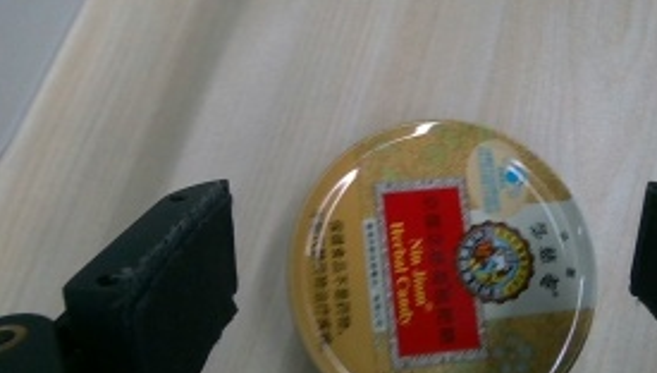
**Question:** 10 centimetres — is pixel 182,271 closer than that to the camera? Write 1 for yes and 0 for no.
**Answer:** 1

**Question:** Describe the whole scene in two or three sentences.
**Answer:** A round gold tin with a red label reading "Nin Jiom Herbal Candy" sits on a pale wood-grain surface. Black gripper fingers are visible at the left and right, on either side of the tin. A plain grey area shows in the top left corner beyond the edge of the surface.

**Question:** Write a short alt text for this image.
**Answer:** A round gold herbal candy tin on a light wood-grain surface between two black gripper fingers.

**Question:** What is the depth value of the round gold tin located at 440,276? No need to be exact. Say it as you would aloud.
**Answer:** eleven centimetres

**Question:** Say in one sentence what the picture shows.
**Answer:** The picture shows a gold, round candy tin with a red label lying on a pale wooden-looking surface, with dark gripper fingers on both sides.

**Question:** How far into the scene is pixel 41,170, counting from the camera? No need to be exact. Say it as you would aloud.
**Answer:** fifteen centimetres

